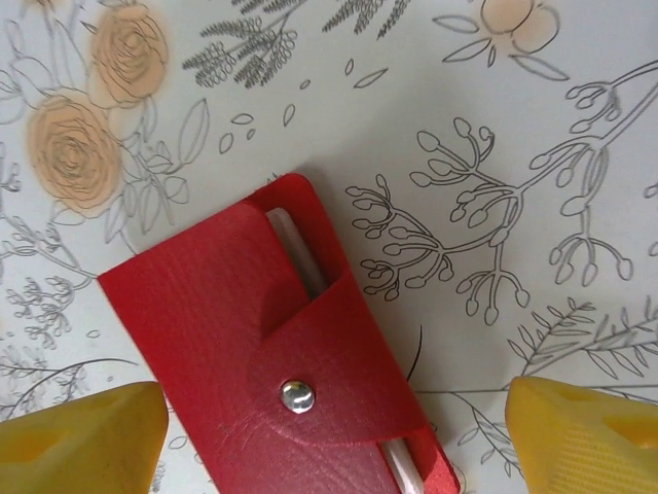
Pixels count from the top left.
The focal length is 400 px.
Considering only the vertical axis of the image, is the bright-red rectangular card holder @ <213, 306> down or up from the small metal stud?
up
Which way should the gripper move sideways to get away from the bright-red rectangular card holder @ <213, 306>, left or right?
right
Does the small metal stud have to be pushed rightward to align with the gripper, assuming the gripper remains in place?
yes
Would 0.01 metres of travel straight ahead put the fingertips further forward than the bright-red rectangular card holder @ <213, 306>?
no
